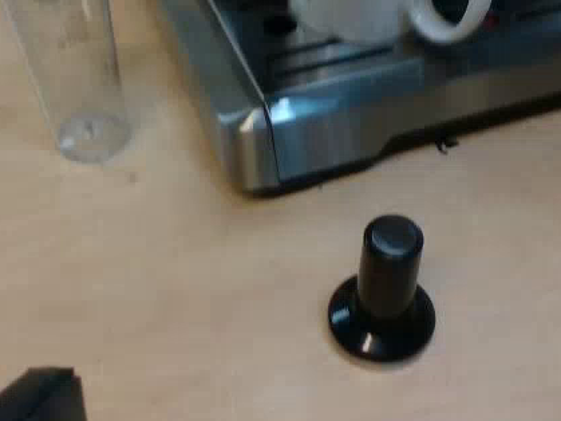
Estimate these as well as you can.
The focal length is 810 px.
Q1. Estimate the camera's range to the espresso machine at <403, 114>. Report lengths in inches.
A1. Maybe 16.5 in.

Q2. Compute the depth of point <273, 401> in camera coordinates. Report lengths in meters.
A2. Approximately 0.352 m.

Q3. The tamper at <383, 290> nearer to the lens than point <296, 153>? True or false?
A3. True.

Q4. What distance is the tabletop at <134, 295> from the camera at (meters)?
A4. I'd say 0.389 m.

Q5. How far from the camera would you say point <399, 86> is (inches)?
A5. Estimated at 16.2 in.

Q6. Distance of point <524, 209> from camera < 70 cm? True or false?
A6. True.

